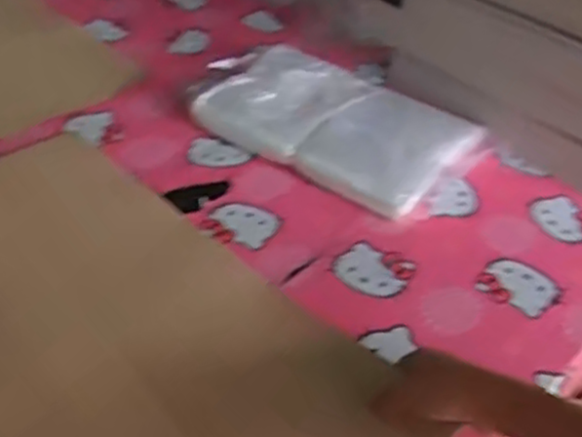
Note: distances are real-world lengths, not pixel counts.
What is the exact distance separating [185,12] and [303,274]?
2.220ft

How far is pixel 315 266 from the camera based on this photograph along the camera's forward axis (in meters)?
0.790

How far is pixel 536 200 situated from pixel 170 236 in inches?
17.99

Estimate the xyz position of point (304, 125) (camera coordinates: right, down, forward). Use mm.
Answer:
(18, -120, 955)

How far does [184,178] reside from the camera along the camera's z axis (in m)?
0.903

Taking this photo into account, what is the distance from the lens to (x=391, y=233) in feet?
2.726

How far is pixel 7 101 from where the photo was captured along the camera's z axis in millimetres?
1076

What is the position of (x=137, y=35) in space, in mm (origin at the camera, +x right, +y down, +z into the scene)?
(-257, -308, 1254)

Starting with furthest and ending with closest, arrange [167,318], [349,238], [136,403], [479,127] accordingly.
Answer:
[479,127], [349,238], [167,318], [136,403]

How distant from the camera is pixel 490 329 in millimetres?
741

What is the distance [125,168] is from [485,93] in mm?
482

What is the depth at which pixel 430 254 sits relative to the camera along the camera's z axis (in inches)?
32.10

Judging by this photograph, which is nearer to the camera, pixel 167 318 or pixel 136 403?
pixel 136 403

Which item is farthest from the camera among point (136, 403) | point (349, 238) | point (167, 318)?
point (349, 238)

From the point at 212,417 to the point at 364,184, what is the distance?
384mm

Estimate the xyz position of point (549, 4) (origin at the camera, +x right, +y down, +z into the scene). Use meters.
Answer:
(0.295, -0.245, 0.843)

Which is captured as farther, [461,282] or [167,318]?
[461,282]

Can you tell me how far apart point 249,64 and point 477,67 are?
0.323 metres

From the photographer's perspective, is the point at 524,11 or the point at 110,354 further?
the point at 524,11

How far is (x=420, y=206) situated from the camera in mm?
848

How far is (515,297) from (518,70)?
0.324 meters

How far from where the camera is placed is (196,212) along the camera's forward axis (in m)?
0.861

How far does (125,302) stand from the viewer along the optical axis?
26.32 inches
